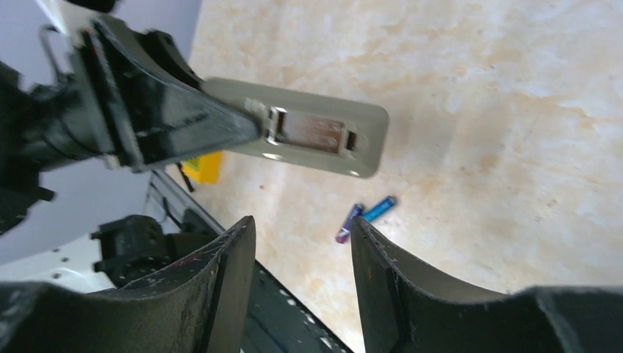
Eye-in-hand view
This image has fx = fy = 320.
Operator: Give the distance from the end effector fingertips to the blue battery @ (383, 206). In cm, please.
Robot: 15.1 cm
